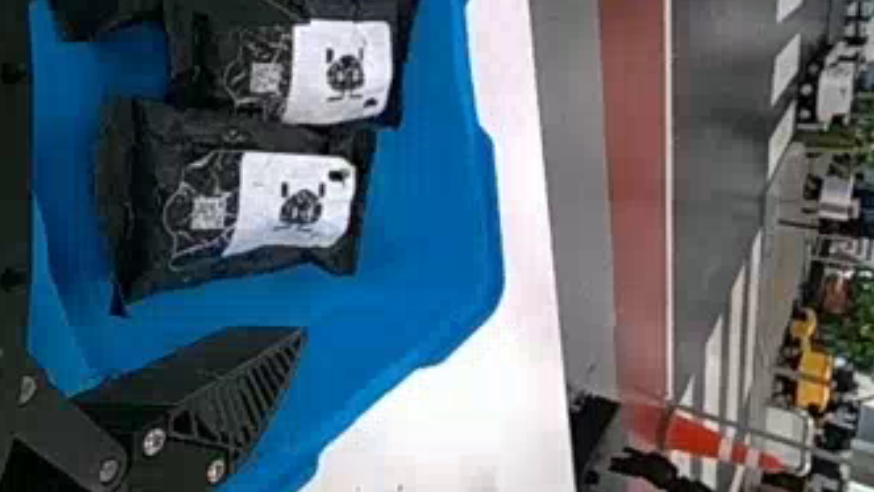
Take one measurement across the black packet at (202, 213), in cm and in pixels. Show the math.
Physical size ≈ 12.9 cm
Opposite edges: (99, 200), (358, 235)
Apparent size = √((358 − 99)² + (235 − 200)²) = 261 px
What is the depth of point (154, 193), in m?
0.227
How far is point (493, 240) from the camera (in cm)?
37.2
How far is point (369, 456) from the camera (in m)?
0.403
